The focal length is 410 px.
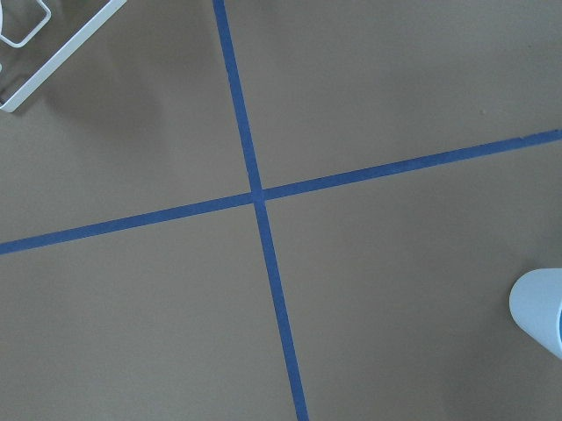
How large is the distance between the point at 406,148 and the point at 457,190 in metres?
0.057

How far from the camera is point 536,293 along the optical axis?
31.5cm

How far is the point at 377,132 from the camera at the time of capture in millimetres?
357

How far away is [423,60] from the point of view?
0.356 meters

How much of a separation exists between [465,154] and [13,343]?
0.435 metres

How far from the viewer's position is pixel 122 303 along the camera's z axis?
0.363 meters

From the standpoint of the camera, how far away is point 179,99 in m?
0.362

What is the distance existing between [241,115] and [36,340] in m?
0.273

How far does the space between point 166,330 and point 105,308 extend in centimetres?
5.8

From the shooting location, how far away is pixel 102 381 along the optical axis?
1.191ft

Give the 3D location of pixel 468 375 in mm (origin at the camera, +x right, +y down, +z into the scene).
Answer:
(162, 141, 353)

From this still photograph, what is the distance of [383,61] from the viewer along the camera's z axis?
35.7cm

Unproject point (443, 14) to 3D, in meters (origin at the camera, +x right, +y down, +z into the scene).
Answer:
(0.141, -0.174, 0.356)

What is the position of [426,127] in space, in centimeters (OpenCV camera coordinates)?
(12.6, -7.4, 35.5)

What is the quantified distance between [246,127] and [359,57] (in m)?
0.117

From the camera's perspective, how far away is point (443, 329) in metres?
0.354

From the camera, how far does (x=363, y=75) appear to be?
35.8cm

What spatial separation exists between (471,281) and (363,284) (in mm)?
93
